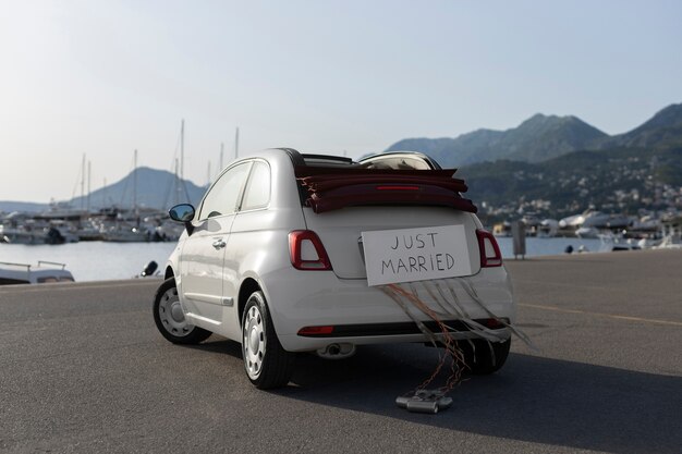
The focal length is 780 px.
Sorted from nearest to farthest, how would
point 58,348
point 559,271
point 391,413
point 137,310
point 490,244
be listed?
point 391,413
point 490,244
point 58,348
point 137,310
point 559,271

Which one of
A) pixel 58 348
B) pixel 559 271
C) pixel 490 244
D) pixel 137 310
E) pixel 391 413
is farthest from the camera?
pixel 559 271

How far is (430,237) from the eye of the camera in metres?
5.54

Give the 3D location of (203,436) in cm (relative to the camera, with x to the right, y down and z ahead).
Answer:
(-77, 118, 438)

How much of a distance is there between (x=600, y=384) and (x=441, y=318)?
1409 mm

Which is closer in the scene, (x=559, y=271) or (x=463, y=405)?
(x=463, y=405)

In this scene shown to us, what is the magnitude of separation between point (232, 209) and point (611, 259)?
81.7 ft

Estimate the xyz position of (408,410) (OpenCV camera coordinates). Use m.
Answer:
(0.42, 1.16, 4.93)

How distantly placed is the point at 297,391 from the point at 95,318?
5.17 meters

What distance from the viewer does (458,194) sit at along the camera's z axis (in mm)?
5832

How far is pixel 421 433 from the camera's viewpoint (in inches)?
173

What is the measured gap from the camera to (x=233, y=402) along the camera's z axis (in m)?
5.22

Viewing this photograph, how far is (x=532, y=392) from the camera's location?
5523 millimetres

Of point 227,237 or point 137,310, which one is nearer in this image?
point 227,237

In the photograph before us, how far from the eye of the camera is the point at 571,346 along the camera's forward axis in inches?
303

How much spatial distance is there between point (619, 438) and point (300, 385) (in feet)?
7.72

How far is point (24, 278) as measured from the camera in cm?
2211

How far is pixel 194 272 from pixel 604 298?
8.19m

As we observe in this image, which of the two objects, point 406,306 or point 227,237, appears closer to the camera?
point 406,306

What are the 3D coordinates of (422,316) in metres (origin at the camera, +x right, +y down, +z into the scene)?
(0.56, 0.61, 5.34)

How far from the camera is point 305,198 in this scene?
18.2ft

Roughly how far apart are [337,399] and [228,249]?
161 cm

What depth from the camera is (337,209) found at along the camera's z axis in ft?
17.7
